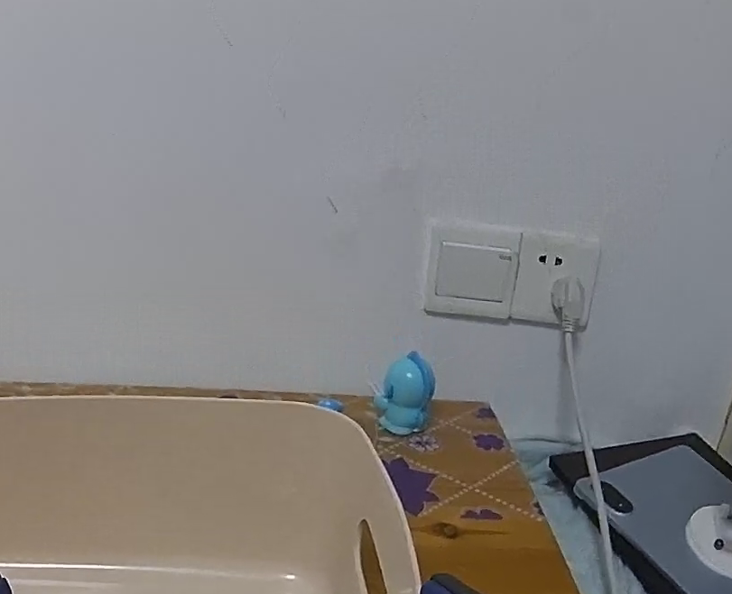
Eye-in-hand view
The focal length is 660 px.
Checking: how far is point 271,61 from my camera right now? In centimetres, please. 56.2
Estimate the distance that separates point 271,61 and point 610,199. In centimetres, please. 34.0
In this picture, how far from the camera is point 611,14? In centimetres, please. 57.8
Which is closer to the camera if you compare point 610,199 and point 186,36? point 186,36
